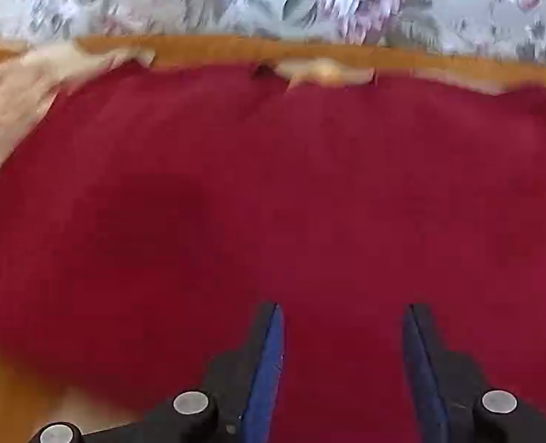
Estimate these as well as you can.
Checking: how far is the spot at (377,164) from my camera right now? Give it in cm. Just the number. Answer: 25
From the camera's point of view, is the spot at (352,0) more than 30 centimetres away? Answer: yes
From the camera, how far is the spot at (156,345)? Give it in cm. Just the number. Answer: 19
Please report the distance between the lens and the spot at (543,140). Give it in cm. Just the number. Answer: 23
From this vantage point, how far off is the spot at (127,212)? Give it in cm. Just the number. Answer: 25
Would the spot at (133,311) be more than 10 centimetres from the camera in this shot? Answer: yes
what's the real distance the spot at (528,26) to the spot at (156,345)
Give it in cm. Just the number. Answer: 38
